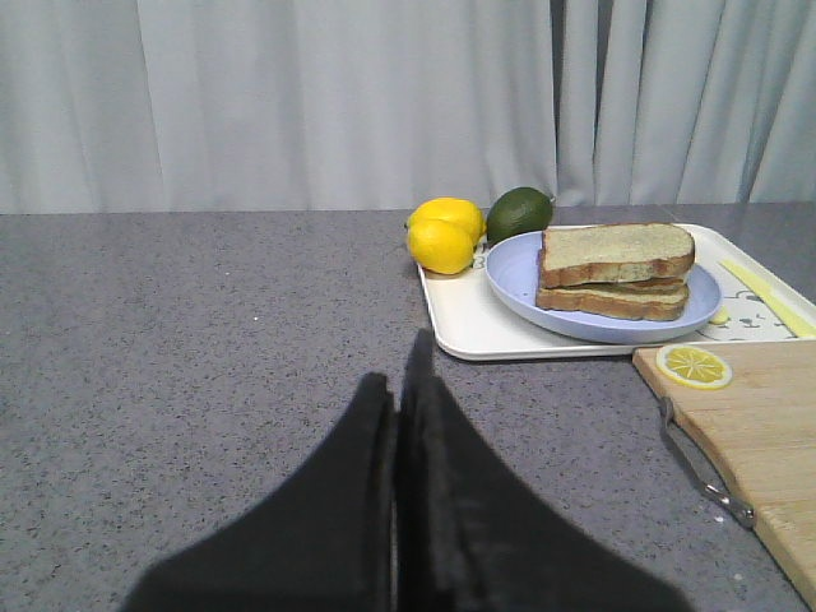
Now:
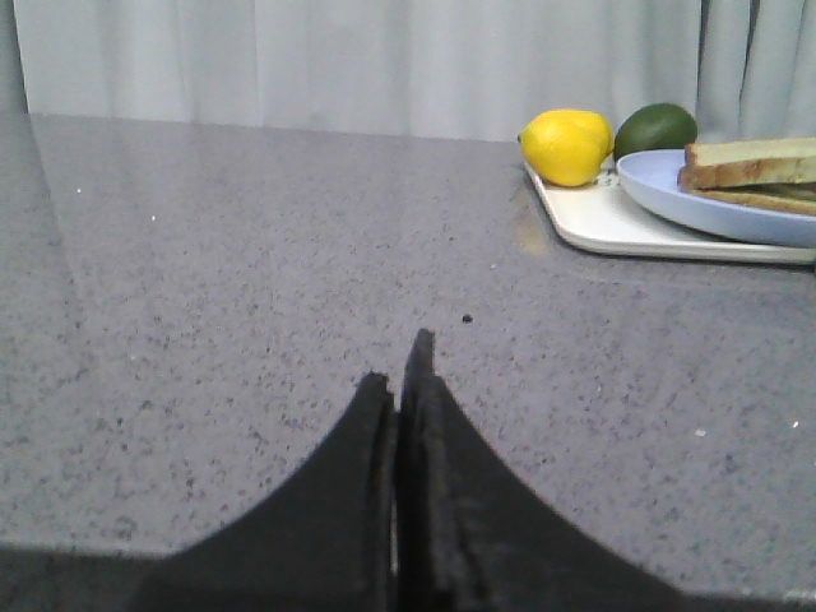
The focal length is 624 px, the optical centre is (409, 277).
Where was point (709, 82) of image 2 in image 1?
[566, 149]
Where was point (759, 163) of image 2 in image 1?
[590, 267]
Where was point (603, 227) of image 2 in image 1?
[473, 326]
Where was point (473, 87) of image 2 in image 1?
[364, 163]
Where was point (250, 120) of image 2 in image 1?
[157, 205]
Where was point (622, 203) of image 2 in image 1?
[490, 296]
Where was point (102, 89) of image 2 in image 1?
[6, 187]
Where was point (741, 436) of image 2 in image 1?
hidden
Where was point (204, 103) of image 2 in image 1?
[110, 194]
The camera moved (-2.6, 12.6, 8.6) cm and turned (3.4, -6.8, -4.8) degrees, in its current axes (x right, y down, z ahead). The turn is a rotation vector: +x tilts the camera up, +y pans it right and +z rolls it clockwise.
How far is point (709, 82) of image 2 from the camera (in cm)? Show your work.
Same point in image 1: (566, 149)
Lens distortion: small
Without the rotation = (566, 149) rotated by (-3.4, 6.8, 4.8) degrees = (655, 200)
Shift in y = 200 − 82 = 118 px
Pixels from centre = 200 − 277 = -77 px
Depth = (focal length × move down − pixels from centre × move ahead) / shift = (624 × 12.6 − (-77) × 8.6) / 118 = (7862.4 − (-662.2)) / 118 = 8524.6 / 118 = 72.2 cm
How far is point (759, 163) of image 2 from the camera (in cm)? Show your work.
Same point in image 1: (590, 267)
Lens distortion: small
Without the rotation = (590, 267) rotated by (-3.4, 6.8, 4.8) degrees = (672, 323)
Shift in y = 323 − 163 = 160 px
Pixels from centre = 323 − 277 = 46 px
Depth = (focal length × move down − pixels from centre × move ahead) / shift = (624 × 12.6 − 46 × 8.6) / 160 = (7862.4 − 395.6) / 160 = 7466.8 / 160 = 46.7 cm
